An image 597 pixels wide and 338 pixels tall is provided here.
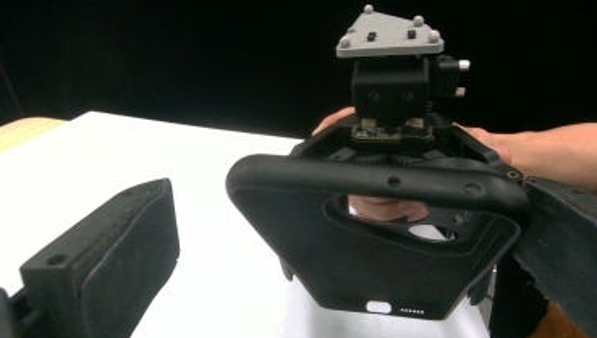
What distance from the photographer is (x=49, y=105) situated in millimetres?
1241

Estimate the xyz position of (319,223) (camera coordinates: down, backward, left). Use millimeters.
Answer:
(21, -133, -8)

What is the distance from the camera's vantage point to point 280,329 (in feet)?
0.785

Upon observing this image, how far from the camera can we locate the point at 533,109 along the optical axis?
833mm

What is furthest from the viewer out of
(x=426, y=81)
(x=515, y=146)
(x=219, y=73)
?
(x=219, y=73)

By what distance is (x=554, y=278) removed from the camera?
7.1cm

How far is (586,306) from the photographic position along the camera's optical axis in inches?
2.47

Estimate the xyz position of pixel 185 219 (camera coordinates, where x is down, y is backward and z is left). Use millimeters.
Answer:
(48, -337, 107)

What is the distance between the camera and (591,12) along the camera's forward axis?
28.23 inches

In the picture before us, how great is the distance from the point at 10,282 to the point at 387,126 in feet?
0.925

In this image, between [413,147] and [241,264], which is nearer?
[413,147]

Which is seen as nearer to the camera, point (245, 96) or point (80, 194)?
point (80, 194)

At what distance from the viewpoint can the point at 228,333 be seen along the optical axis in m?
0.233

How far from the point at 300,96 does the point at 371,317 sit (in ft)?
2.488

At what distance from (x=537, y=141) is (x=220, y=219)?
0.321m

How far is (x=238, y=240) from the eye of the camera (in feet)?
1.043

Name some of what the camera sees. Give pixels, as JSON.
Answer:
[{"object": "black phone case", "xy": [379, 248]}]

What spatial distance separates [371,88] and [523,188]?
0.136 meters
